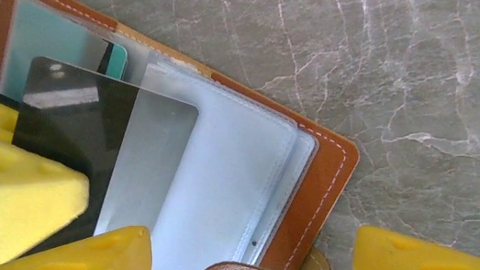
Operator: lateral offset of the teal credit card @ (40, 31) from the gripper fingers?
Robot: 8.6 cm left
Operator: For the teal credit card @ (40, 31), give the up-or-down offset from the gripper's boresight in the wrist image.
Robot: 3.7 cm up
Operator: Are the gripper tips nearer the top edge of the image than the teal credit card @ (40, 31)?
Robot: no
